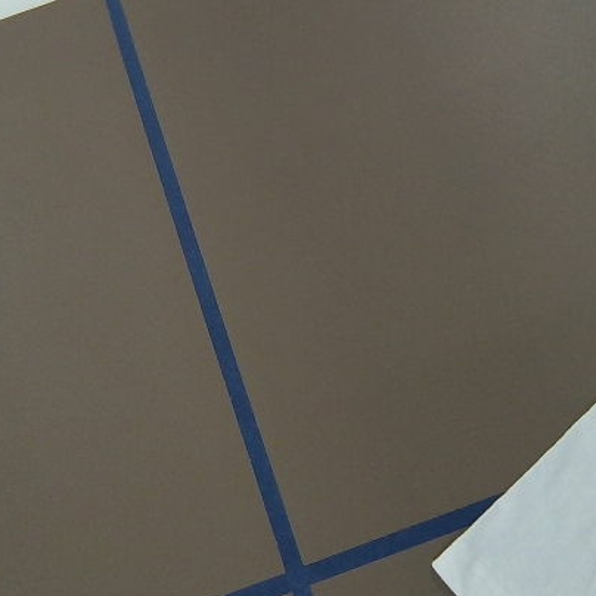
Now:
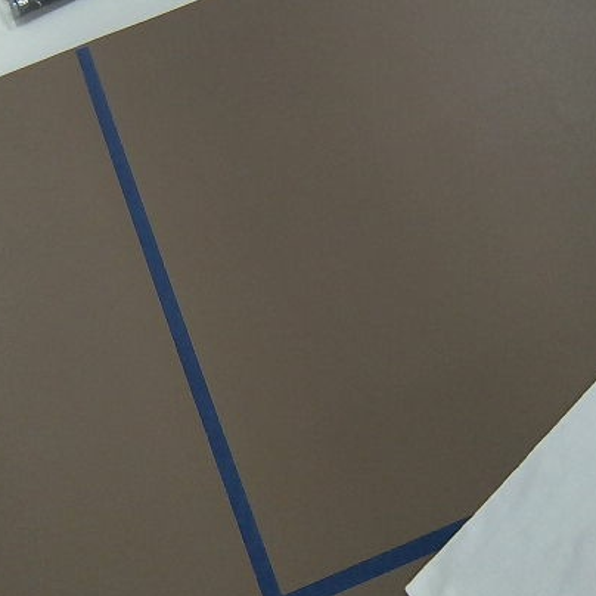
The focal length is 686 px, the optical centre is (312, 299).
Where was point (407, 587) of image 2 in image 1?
[434, 563]
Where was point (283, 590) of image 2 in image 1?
[305, 560]
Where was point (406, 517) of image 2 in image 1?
[436, 490]
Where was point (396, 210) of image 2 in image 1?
[436, 170]
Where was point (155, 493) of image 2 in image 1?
[175, 455]
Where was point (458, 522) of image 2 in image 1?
[492, 498]
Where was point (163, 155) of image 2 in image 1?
[191, 103]
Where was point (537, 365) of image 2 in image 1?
[579, 339]
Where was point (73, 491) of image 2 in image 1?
[89, 450]
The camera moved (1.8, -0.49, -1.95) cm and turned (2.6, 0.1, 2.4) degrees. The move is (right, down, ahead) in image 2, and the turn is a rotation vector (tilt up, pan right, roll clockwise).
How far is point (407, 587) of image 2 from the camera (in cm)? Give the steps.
Same point in image 1: (434, 563)
Lens distortion: small
Corrected for the turn = (434, 563) rotated by (-2.6, -0.1, -2.4) degrees = (447, 594)
Parallax in x = 447 - 407 = 40 px
Pixels from centre = 447 - 312 = 135 px
Depth = (focal length * move right - pixels from centre * move ahead) / parallax = (686 * 1.8 - 135 * (-1.95)) / 40 = (1234.8 - (-263.25)) / 40 = 1498.05 / 40 = 37.5 cm
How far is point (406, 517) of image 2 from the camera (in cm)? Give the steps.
Same point in image 1: (436, 490)
Lens distortion: small
Corrected for the turn = (436, 490) rotated by (-2.6, -0.1, -2.4) degrees = (445, 518)
Parallax in x = 445 - 406 = 39 px
Pixels from centre = 445 - 312 = 133 px
Depth = (focal length * move right - pixels from centre * move ahead) / parallax = (686 * 1.8 - 133 * (-1.95)) / 39 = (1234.8 - (-259.35)) / 39 = 1494.15 / 39 = 38.3 cm
